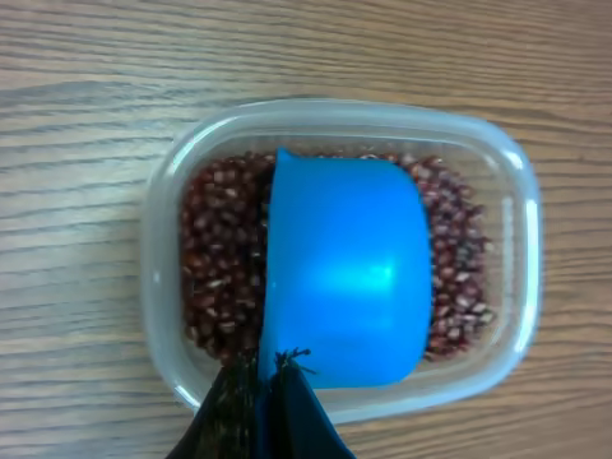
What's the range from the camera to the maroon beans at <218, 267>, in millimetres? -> Approx. 166 millimetres
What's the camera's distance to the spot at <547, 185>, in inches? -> Approx. 11.0 inches
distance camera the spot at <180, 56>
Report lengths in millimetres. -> Approx. 196 millimetres
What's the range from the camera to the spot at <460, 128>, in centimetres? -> Approx. 16.8 centimetres
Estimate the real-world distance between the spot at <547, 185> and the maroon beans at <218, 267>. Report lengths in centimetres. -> Approx. 22.5 centimetres
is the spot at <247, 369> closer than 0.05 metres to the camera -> No
